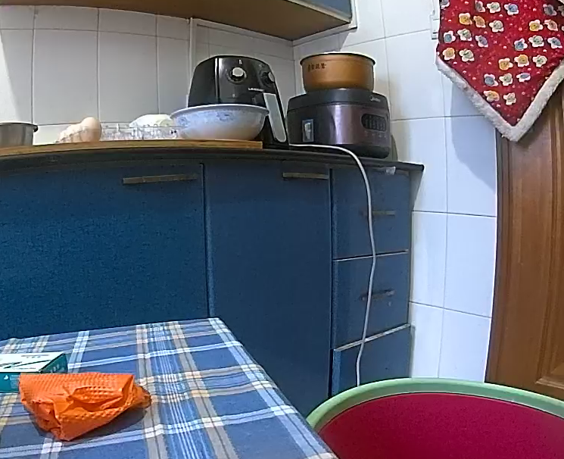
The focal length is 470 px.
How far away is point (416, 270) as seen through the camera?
1445mm

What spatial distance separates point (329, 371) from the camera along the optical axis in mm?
1189

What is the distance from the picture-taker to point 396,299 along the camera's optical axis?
4.557ft

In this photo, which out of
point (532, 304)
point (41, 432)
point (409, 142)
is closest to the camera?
point (41, 432)

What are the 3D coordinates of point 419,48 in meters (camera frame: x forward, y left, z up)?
(1.377, -0.438, 0.599)

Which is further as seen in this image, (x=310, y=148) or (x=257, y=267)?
(x=310, y=148)

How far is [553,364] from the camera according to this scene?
1063 mm

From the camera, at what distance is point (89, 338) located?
1.498 feet

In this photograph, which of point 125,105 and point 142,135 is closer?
point 142,135

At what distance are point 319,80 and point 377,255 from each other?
53.6 cm

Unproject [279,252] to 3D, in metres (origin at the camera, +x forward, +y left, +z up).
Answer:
(1.045, 0.005, -0.052)

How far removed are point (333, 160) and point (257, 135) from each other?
21.4 cm

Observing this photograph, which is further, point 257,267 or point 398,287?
point 398,287

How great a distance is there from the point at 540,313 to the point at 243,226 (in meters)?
0.81

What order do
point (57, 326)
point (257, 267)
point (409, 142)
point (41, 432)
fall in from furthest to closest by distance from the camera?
point (409, 142) → point (257, 267) → point (57, 326) → point (41, 432)

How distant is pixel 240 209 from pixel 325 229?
27.2cm

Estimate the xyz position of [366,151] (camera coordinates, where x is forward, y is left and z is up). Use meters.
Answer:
(1.300, -0.240, 0.228)

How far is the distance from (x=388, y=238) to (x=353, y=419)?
1.03 meters

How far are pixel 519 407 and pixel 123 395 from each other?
32.4 centimetres

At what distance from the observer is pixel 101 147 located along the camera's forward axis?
2.418 feet

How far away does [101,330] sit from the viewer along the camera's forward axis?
484 millimetres

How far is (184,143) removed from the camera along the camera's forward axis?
0.86m

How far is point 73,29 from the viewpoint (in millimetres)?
1173
